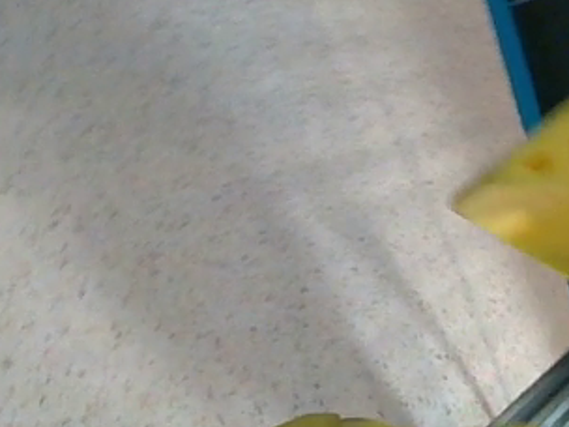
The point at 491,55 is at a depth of 67 centimeters.
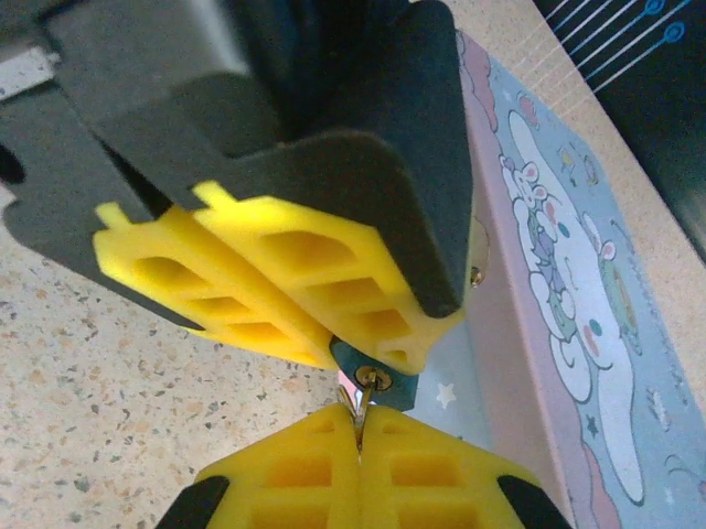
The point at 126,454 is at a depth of 13 centimeters.
